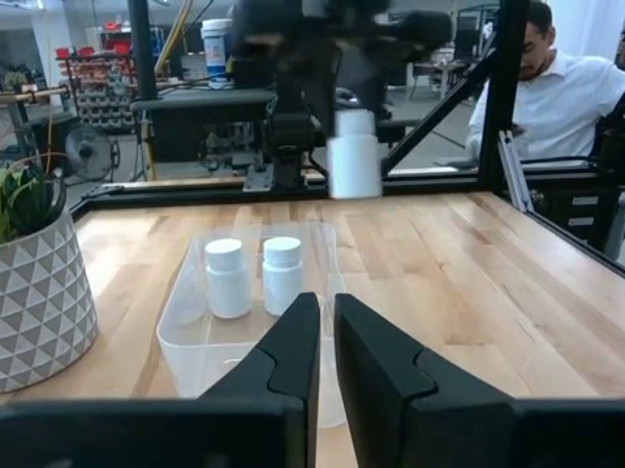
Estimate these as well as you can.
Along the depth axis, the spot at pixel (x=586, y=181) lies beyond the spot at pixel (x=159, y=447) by 0.734 meters.
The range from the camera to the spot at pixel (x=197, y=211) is 0.709 meters.
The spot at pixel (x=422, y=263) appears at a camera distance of 0.538 meters.
